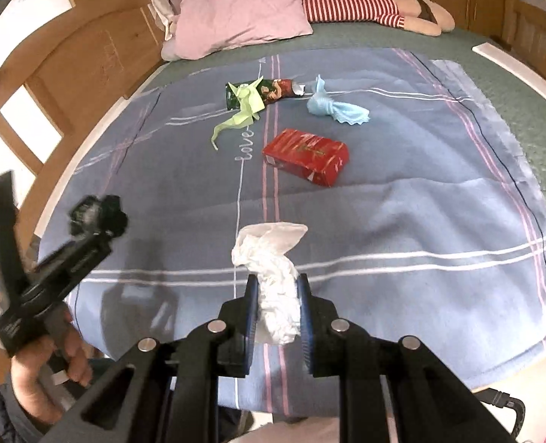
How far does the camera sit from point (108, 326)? 23.1 centimetres.
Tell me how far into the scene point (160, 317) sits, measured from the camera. 22.3 centimetres.
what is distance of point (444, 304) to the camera 16.5 centimetres.
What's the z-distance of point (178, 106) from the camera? 46.1 centimetres.
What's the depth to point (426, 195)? 22.2 centimetres.
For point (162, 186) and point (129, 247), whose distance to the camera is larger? Point (162, 186).
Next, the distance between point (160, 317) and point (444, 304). 29.4 centimetres.
